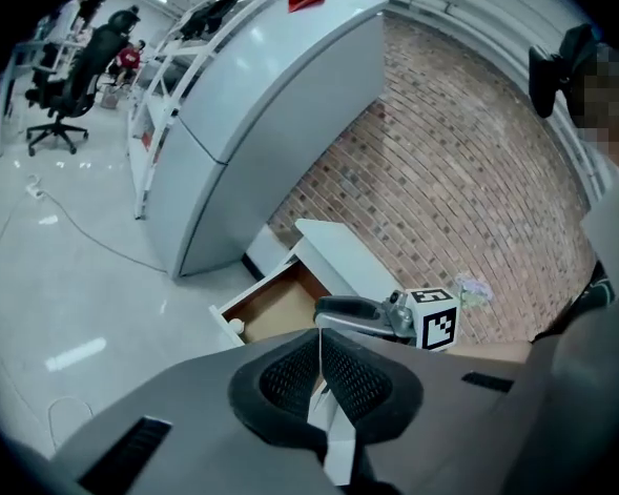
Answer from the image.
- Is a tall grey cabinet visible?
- Yes
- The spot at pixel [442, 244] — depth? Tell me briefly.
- 0.745 m from the camera.
